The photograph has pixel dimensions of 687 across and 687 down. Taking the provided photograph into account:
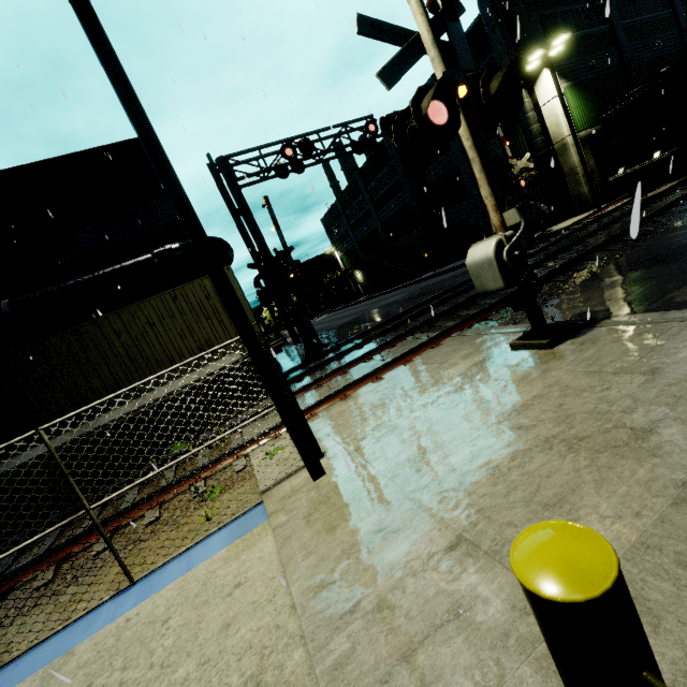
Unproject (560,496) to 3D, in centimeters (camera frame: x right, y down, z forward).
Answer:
(153, 108, 242)

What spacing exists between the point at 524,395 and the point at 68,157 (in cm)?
1699

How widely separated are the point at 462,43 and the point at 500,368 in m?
4.61

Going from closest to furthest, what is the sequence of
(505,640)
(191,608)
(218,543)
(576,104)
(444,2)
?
1. (505,640)
2. (191,608)
3. (218,543)
4. (444,2)
5. (576,104)

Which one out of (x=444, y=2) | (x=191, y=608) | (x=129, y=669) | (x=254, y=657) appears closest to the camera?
(x=254, y=657)

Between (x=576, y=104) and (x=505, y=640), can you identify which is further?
(x=576, y=104)

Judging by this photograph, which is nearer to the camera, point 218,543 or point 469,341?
point 218,543

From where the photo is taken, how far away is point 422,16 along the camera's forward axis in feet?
14.9

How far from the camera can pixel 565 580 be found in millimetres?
711

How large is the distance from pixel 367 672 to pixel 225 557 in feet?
7.71

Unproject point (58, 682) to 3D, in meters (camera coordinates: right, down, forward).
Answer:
(-2.52, 2.99, 3.03)

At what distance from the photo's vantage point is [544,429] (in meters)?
3.21

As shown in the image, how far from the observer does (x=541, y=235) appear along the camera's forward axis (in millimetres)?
21641

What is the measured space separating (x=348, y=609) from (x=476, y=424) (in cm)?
227

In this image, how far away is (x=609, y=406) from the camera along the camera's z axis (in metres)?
3.12

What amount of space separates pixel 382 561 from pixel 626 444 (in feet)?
6.71

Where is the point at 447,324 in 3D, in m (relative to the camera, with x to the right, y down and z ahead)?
(2.90, -0.53, 9.60)

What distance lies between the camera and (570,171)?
22.5 meters

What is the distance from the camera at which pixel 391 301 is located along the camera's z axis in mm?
28391

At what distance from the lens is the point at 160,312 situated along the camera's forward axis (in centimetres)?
974

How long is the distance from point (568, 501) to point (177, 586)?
12.5 feet

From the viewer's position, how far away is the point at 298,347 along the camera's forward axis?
74.0 ft

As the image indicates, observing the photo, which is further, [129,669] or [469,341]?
[469,341]
